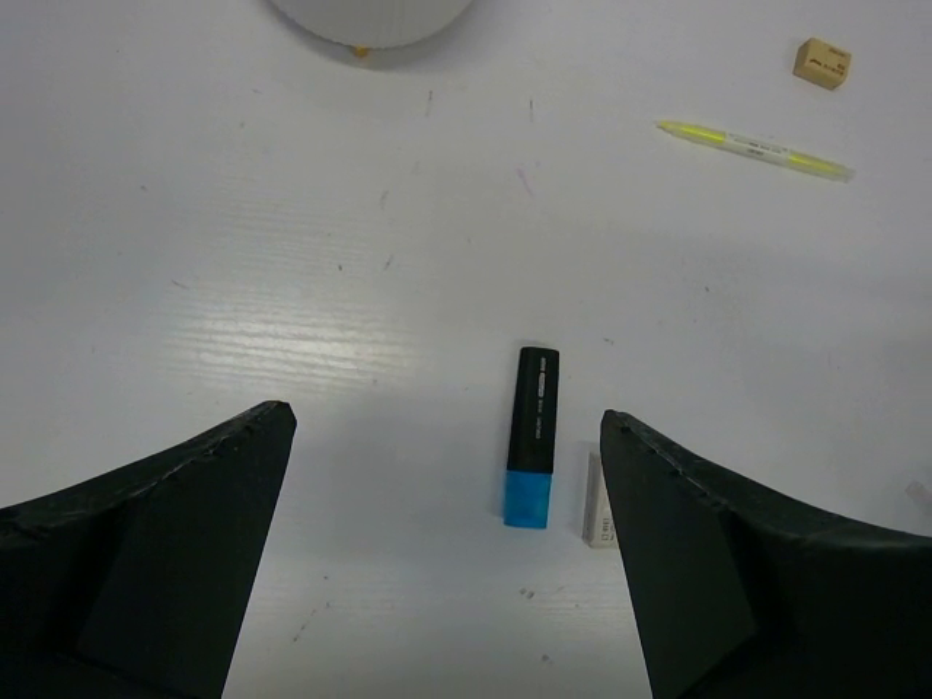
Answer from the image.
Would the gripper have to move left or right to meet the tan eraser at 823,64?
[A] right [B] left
[A] right
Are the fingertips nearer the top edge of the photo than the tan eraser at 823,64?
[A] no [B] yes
[A] no
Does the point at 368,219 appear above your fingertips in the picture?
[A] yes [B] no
[A] yes
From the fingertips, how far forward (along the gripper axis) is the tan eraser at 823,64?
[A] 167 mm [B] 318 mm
[B] 318 mm
